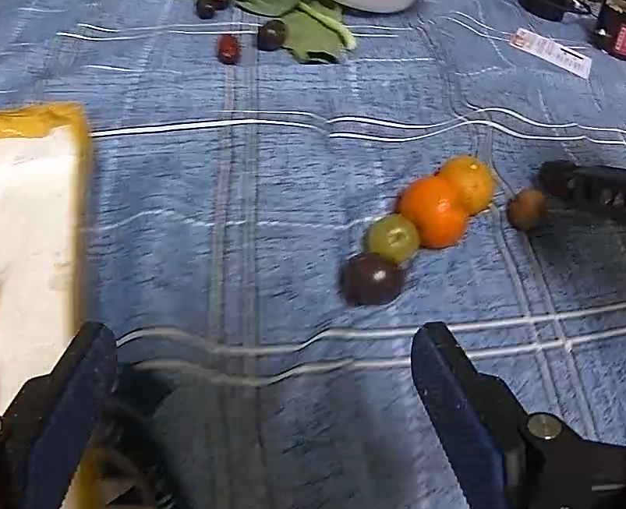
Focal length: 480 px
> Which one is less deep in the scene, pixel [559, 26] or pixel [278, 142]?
Pixel [278, 142]
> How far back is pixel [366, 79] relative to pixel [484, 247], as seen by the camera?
About 0.082m
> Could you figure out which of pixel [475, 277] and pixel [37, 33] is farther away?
Pixel [37, 33]
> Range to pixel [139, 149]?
About 0.268m
